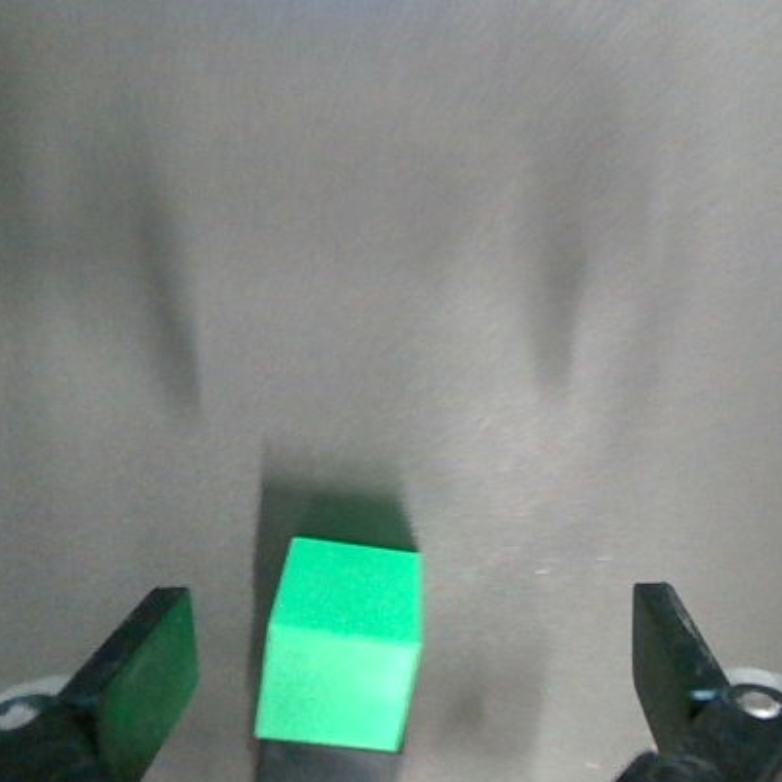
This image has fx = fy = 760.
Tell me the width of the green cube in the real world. About 3.5 cm across.
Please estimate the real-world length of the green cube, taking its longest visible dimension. Roughly 4.9 cm at its longest.
